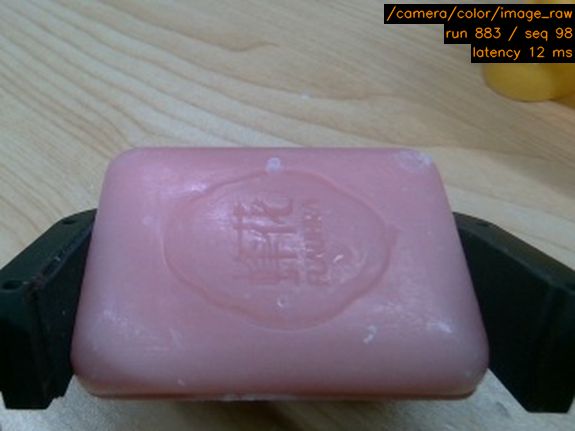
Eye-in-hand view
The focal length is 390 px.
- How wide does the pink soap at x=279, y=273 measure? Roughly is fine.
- around 5 centimetres
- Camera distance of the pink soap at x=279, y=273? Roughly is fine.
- around 7 centimetres
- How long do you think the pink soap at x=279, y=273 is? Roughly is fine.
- around 7 centimetres
